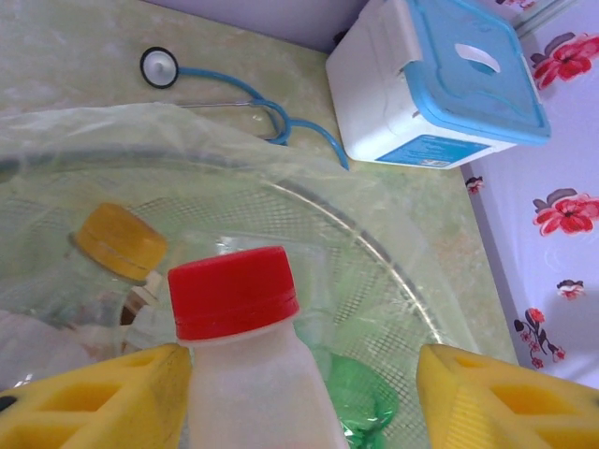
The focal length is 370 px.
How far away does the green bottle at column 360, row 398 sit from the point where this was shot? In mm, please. The distance from the camera to the green bottle at column 360, row 398 is 179 millimeters.
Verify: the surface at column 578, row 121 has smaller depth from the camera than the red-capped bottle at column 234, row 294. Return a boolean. false
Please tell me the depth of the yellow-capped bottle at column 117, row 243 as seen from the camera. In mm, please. The z-distance from the camera to the yellow-capped bottle at column 117, row 243 is 130 millimeters.
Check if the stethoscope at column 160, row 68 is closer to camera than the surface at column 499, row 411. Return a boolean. false
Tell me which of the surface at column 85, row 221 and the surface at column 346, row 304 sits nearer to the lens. Between the surface at column 346, row 304 and the surface at column 85, row 221, the nearer to the camera turns out to be the surface at column 85, row 221.
